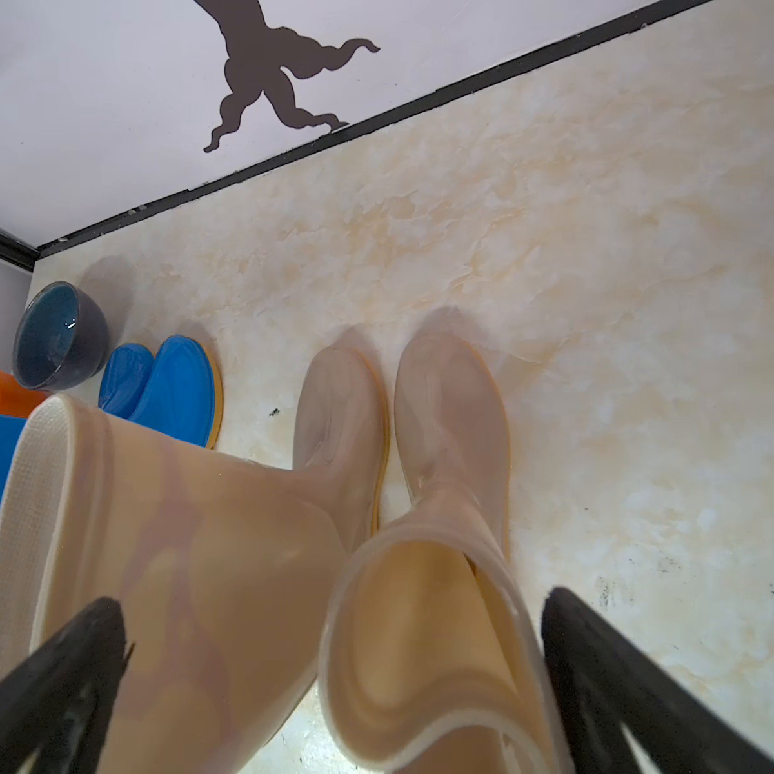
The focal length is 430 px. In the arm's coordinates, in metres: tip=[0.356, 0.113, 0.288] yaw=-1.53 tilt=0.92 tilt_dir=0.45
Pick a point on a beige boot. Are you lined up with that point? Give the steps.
Beige boot: at (217, 541)
Where the gripper would land if lowered straight down: (505, 567)
Offset right in the image: about -0.107 m
Offset up in the image: about 0.014 m
Image right, in the arm's axes = (cos(yaw), sin(yaw)) = (cos(-1.53), sin(-1.53)) = (0.041, -0.999)
Image up, in the arm's axes = (-sin(yaw), cos(yaw)) = (0.999, 0.041)
Move = offset right * image right + offset up * image up = -0.107 * (0.041, -0.999) + 0.014 * (0.999, 0.041) = (0.010, 0.107) m
Goal = tip + move = (0.356, 0.113) + (0.010, 0.107) = (0.366, 0.220) m
Length of the move = sqrt(0.010^2 + 0.107^2) = 0.107 m
Lined up (within 0.02 m)? 0.107 >= 0.02, so no
